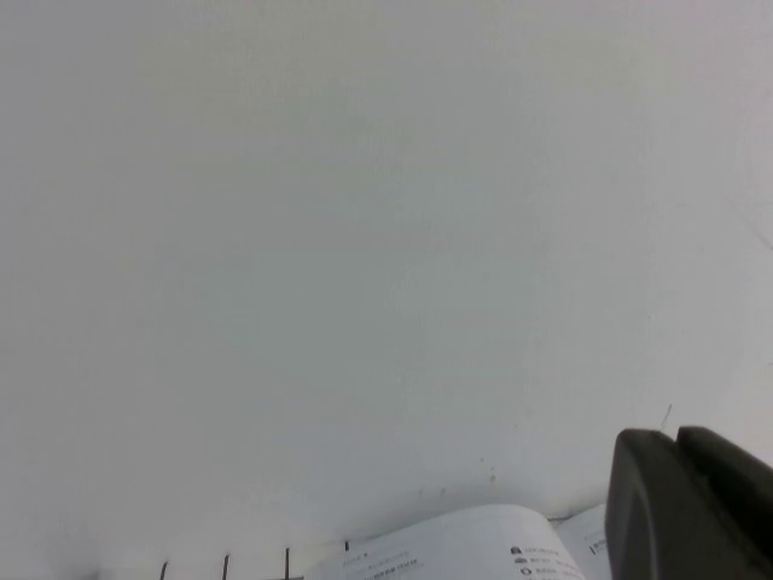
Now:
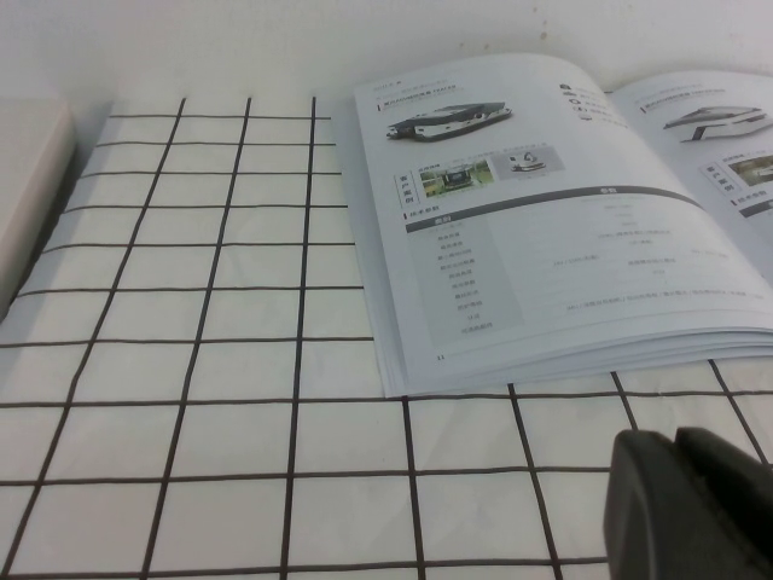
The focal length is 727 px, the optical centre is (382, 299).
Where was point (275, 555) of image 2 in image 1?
out of view
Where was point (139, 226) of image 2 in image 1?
out of view
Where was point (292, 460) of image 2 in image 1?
out of view
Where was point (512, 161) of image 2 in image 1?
out of view
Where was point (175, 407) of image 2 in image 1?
out of view
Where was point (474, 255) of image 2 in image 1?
out of view
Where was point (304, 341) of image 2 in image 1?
out of view
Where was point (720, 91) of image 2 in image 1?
hidden
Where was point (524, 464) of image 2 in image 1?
out of view
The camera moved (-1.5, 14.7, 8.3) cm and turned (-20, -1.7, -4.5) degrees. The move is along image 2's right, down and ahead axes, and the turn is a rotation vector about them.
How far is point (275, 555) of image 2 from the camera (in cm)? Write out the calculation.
Same point in image 1: out of view, so can't triangulate
Estimated depth ≈ 27.4 cm
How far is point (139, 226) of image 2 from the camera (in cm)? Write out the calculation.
Same point in image 1: out of view, so can't triangulate
Estimated depth ≈ 43.9 cm
